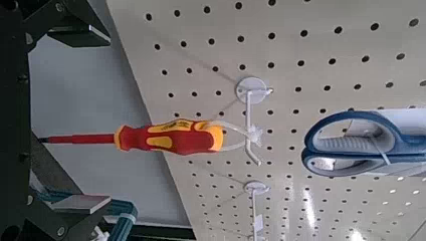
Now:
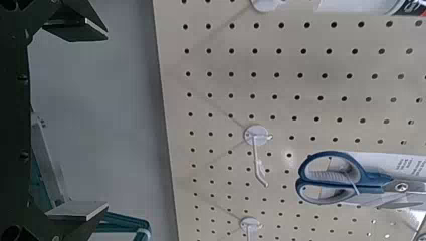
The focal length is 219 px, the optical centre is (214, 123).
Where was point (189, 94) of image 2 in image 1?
[157, 47]
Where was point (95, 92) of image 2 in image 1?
[52, 57]
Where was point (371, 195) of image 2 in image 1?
[407, 164]
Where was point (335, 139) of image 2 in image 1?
[357, 86]
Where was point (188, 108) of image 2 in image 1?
[160, 65]
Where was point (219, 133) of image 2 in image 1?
[204, 92]
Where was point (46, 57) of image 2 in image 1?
out of view
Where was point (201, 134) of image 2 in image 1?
[183, 95]
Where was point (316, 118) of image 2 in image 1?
[332, 61]
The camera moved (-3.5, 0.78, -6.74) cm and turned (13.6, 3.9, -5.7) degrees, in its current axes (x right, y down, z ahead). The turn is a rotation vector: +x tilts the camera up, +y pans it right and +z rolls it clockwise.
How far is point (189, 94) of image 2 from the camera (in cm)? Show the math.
Match in image 1: (157, 47)
Lens distortion: small
With the camera's turn undone = (157, 47) rotated by (-13.6, -3.9, 5.7) degrees = (149, 95)
Parallax in x = 149 - 189 = -40 px
Pixels from centre = 149 - 214 = -65 px
Depth = (focal length · move right - pixels from centre · move ahead) / parallax = (219 · (-3.5) - (-65) · (-6.74)) / (-40) = (-766.5 - 438.1) / (-40) = -1204.6 / (-40) = 30.1 cm
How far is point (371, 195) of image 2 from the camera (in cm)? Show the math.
Match in image 1: (407, 164)
Lens distortion: small
With the camera's turn undone = (407, 164) rotated by (-13.6, -3.9, 5.7) degrees = (389, 237)
Parallax in y = 237 - 195 = 42 px
Pixels from centre = 237 - 123 = 114 px
Depth = (focal length · move down - pixels from centre · move ahead) / parallax = (219 · 0.78 - 114 · (-6.74)) / 42 = (170.82 - (-768.36)) / 42 = 939.18 / 42 = 22.4 cm
